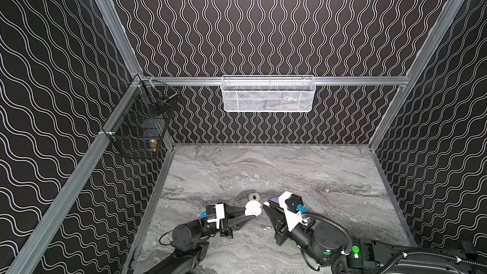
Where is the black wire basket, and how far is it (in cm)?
(137, 129), 95.2 cm
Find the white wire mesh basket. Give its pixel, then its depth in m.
(240, 94), 1.039 m
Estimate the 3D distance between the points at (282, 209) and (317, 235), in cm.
9.5
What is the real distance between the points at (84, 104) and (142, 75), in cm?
33.1
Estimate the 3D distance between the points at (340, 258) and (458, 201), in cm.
54.9
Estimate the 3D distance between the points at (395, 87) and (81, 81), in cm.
121.9
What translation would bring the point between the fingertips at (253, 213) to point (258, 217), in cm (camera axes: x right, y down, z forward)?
1.5, 1.4, 0.2
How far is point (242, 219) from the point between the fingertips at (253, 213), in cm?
3.9
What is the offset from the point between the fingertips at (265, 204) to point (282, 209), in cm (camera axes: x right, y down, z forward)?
3.7, -0.5, -9.8
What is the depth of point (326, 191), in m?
1.039
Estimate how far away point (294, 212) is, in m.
0.463
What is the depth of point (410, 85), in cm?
94.6
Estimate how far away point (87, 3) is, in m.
0.674
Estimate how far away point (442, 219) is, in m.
0.764
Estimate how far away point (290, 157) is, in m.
1.175
